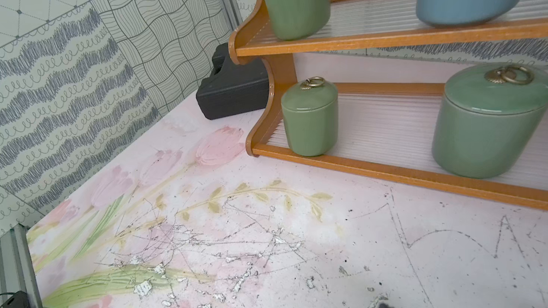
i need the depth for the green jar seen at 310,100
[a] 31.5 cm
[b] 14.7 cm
[a]
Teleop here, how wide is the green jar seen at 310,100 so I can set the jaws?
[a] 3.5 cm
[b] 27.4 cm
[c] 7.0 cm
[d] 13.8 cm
[c]
